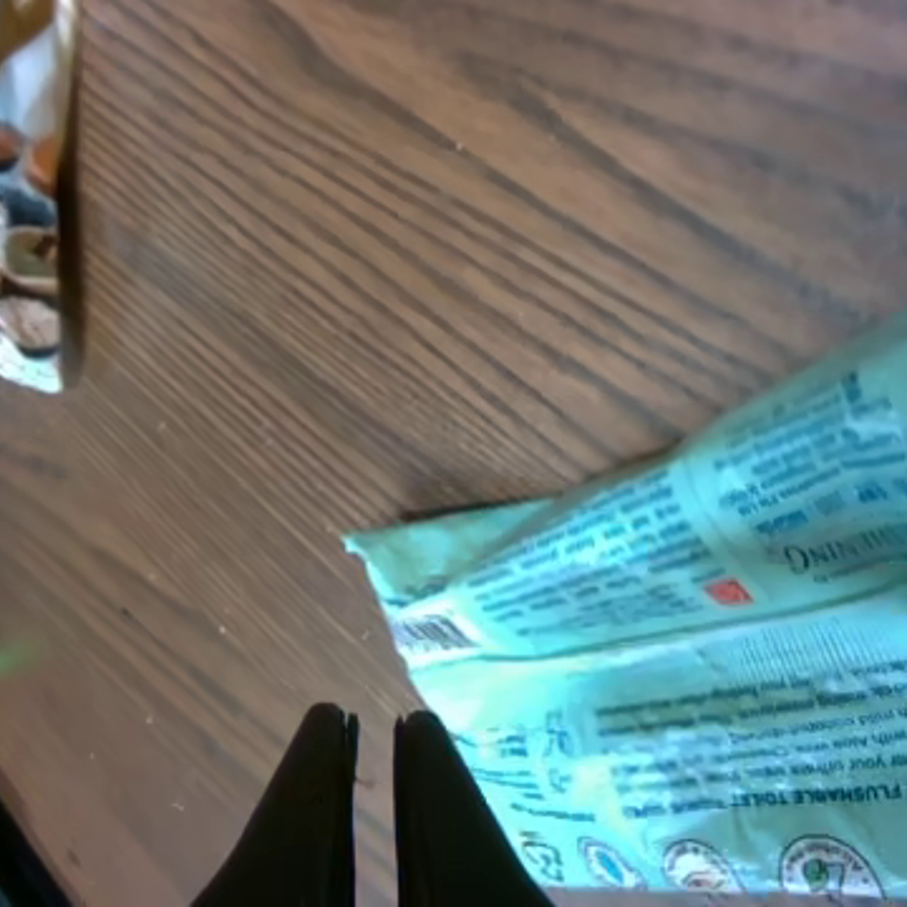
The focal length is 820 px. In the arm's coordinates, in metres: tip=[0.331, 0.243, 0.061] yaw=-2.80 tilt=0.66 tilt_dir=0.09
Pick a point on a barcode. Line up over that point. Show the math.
Barcode: at (432, 633)
Going straight down, the gripper lands at: (553, 621)
Error right in the picture ~ -0.025 m
Error up in the picture ~ -0.011 m
Picture right, in the arm's axes = (cos(yaw), sin(yaw)) = (cos(-2.80), sin(-2.80)) = (-0.942, -0.335)
Picture up, in the arm's axes = (-sin(yaw), cos(yaw)) = (0.335, -0.942)
Move = error right * picture right + error up * picture up = -0.025 * (-0.942, -0.335) + (-0.011) * (0.335, -0.942) = (0.020, 0.019) m
Goal = tip + move = (0.331, 0.243) + (0.020, 0.019) = (0.351, 0.262) m
Length of the move = sqrt(0.020**2 + 0.019**2) = 0.028 m
Lined up before the move (within 0.02 m)? 0.028 >= 0.02, so no
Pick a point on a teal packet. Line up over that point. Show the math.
Teal packet: at (812, 666)
Going straight down, the gripper lands at: (553, 621)
Error right in the picture ~ 0.036 m
Error up in the picture ~ 0.006 m (measured in the arm's xy plane; from this camera angle, the point appears below the landing spot)
Picture right, in the arm's axes = (cos(yaw), sin(yaw)) = (cos(-2.80), sin(-2.80)) = (-0.942, -0.335)
Picture up, in the arm's axes = (-sin(yaw), cos(yaw)) = (0.335, -0.942)
Move = error right * picture right + error up * picture up = 0.036 * (-0.942, -0.335) + 0.006 * (0.335, -0.942) = (-0.032, -0.018) m
Goal = tip + move = (0.331, 0.243) + (-0.032, -0.018) = (0.299, 0.225) m
Length of the move = sqrt((-0.032)**2 + (-0.018)**2) = 0.037 m
Lined up before the move (within 0.02 m)? 0.037 >= 0.02, so no
